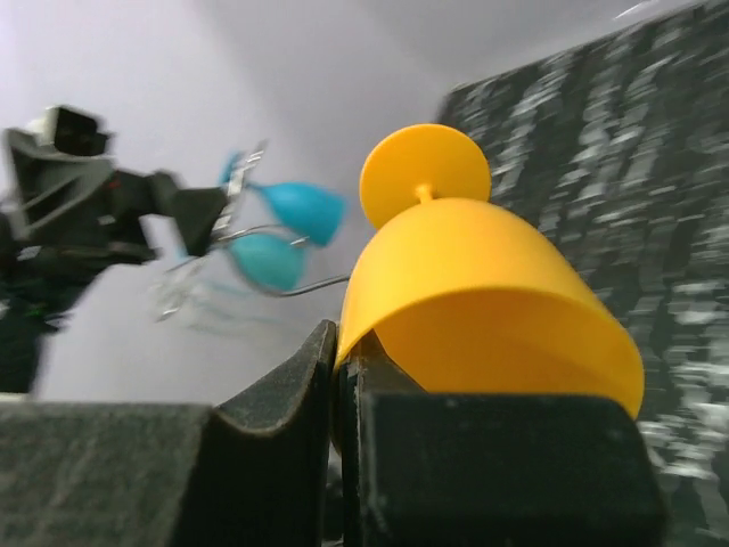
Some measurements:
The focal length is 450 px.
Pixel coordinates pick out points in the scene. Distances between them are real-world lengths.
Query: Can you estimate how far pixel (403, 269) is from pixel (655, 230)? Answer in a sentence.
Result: The distance of pixel (655, 230) from pixel (403, 269) is about 43.1 cm.
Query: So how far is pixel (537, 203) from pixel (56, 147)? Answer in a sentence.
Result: The 3D distance between pixel (537, 203) and pixel (56, 147) comes to 53.0 cm.
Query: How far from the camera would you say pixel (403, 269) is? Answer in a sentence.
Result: Pixel (403, 269) has a depth from the camera of 11.5 cm.
